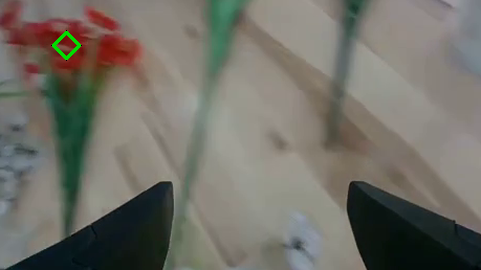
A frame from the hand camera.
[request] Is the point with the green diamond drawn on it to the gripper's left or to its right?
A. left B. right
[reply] A.
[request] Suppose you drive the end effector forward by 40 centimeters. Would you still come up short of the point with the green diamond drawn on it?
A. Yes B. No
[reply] B.
